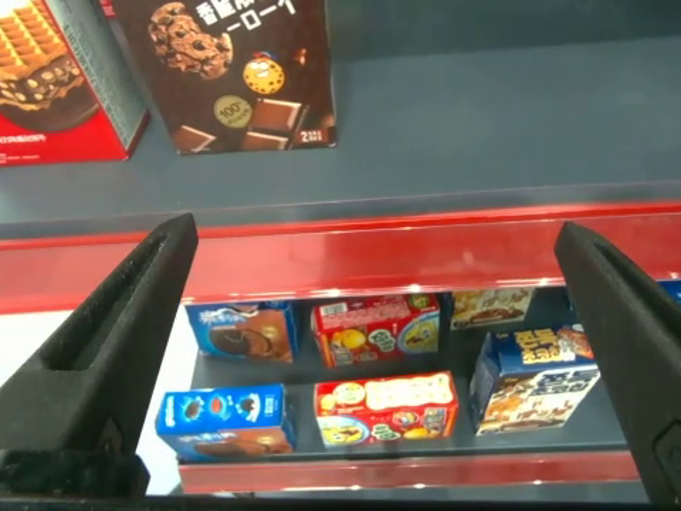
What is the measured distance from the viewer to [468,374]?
21.25 inches

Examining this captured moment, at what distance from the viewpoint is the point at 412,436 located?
49.2 cm

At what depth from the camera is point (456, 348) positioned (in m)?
0.562

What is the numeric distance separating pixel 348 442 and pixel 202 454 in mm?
155

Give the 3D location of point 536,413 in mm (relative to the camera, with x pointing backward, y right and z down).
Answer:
(-464, 199, 160)

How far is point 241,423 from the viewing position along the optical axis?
452 mm

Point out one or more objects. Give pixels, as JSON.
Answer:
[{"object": "brown cookie box", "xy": [240, 71]}, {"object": "red wafer box", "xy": [13, 71]}]

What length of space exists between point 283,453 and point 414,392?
160 millimetres

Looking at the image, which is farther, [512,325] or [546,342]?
[512,325]

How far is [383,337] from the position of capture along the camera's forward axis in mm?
534

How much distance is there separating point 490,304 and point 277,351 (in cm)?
26.6

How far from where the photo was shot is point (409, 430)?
485mm

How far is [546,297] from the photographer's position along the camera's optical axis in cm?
59.1

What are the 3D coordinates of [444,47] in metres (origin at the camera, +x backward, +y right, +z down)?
(-0.362, 0.081, -0.162)

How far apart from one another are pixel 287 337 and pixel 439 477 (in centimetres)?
23.0

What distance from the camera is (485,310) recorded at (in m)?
0.569

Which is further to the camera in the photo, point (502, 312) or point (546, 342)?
point (502, 312)
